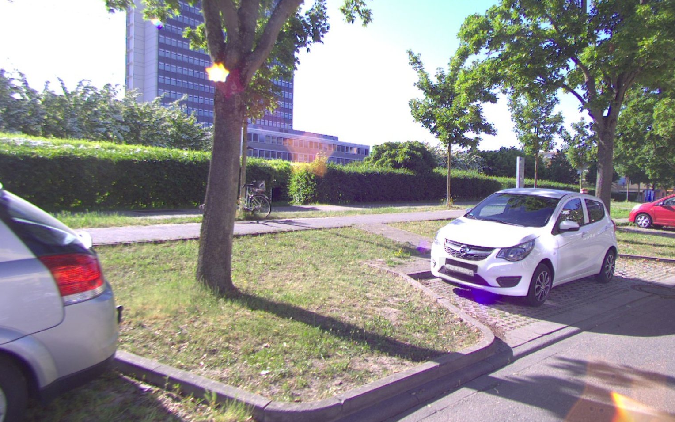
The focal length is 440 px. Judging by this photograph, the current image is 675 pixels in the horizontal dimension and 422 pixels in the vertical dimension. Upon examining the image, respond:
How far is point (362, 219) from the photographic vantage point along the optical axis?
1194cm

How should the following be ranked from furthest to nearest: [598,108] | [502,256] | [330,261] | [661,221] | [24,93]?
[24,93] → [661,221] → [598,108] → [330,261] → [502,256]

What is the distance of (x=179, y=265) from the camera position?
21.3ft

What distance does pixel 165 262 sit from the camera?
6528 mm

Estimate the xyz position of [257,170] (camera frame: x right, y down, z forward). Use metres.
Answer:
(-2.84, -1.40, 15.93)

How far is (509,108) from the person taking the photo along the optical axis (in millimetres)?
25750

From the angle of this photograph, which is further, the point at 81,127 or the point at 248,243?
the point at 81,127

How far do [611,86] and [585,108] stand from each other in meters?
1.31

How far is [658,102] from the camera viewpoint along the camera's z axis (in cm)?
1697

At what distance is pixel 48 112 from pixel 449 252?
30.2 m

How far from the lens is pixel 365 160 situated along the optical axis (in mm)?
25299

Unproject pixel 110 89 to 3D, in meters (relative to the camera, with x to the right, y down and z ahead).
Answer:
(-14.78, -7.66, 29.41)

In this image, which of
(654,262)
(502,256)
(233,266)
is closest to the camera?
(502,256)

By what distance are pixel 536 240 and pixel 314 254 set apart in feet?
12.1

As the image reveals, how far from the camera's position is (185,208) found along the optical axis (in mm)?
13419

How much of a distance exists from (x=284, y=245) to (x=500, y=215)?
3929 millimetres

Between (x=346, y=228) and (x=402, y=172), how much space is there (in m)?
12.2

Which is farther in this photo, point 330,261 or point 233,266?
point 330,261

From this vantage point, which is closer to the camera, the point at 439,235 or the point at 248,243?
the point at 439,235

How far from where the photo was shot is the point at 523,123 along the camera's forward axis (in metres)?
25.6

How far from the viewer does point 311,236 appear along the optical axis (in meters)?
9.09

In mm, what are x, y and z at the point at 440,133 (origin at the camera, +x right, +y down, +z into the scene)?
(4331, -3125, 18126)

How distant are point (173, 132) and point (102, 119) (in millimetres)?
4334
